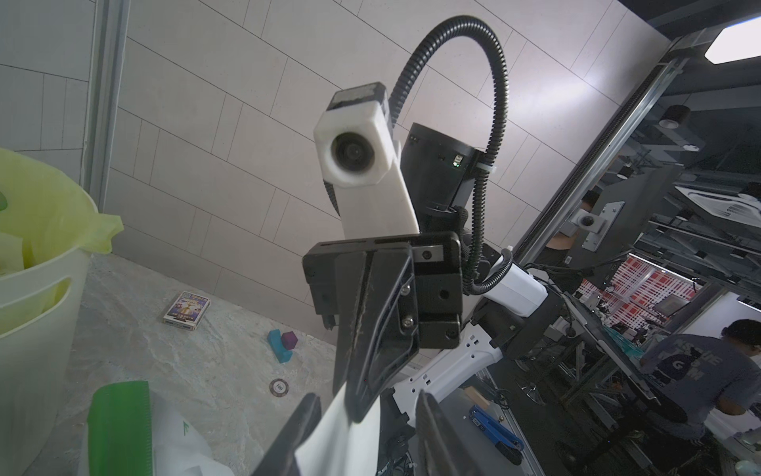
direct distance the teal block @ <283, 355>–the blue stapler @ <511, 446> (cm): 63.3
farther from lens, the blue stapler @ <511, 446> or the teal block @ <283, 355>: blue stapler
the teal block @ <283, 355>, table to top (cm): 1.8
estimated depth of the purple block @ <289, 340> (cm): 62.8
